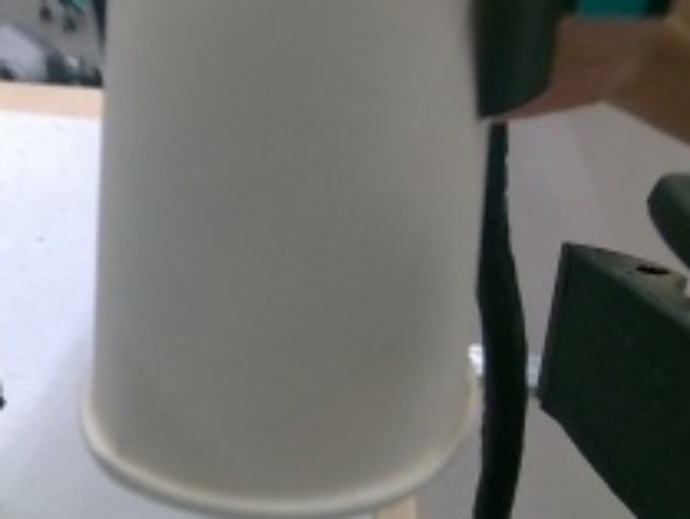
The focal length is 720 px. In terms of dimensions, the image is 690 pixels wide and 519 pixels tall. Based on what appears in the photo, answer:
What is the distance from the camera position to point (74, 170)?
0.429m

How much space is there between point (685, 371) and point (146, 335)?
0.066 m

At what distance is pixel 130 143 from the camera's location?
0.097 m

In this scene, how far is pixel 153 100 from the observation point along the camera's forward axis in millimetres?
93

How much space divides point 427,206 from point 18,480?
190 millimetres

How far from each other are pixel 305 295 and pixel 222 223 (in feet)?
0.049

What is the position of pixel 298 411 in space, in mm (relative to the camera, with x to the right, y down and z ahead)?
(-7, 22, 102)

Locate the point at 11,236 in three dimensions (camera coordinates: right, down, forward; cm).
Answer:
(-17.5, -1.3, 35.5)

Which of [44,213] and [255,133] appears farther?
[44,213]

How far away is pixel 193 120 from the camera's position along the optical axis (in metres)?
0.091

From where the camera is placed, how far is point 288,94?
0.291 ft

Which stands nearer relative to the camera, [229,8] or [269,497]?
[229,8]

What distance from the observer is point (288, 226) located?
94 mm

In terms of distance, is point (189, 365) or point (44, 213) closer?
point (189, 365)

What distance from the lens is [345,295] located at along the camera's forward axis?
0.099 metres

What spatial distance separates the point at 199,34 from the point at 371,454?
64mm

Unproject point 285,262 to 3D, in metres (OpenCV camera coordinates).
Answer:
(-0.008, 0.000, 0.095)

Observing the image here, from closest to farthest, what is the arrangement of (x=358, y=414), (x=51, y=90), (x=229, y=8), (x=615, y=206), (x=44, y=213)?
(x=229, y=8)
(x=358, y=414)
(x=44, y=213)
(x=51, y=90)
(x=615, y=206)

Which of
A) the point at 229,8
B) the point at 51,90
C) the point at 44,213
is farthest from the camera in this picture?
the point at 51,90

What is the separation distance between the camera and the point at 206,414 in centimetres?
10.2

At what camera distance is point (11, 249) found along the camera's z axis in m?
0.343

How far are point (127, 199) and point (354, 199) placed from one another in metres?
0.032
